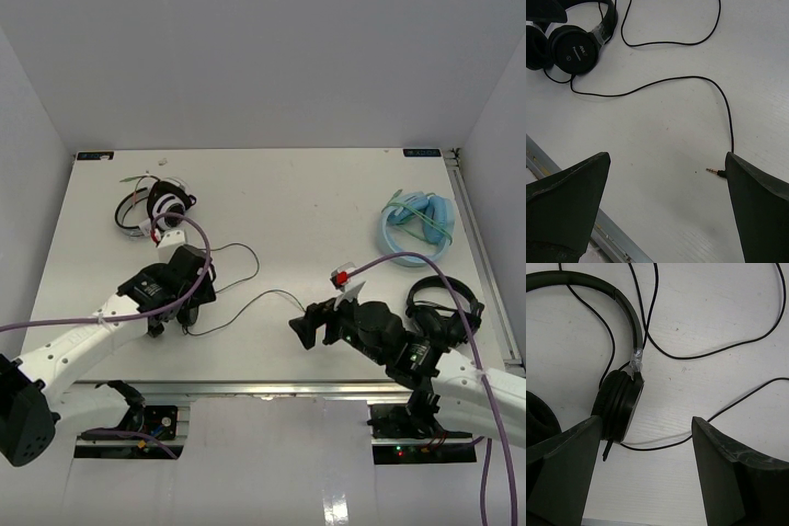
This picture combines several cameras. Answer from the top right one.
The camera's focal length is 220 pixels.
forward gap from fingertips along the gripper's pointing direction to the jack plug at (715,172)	4.2 cm.
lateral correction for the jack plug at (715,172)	Right.
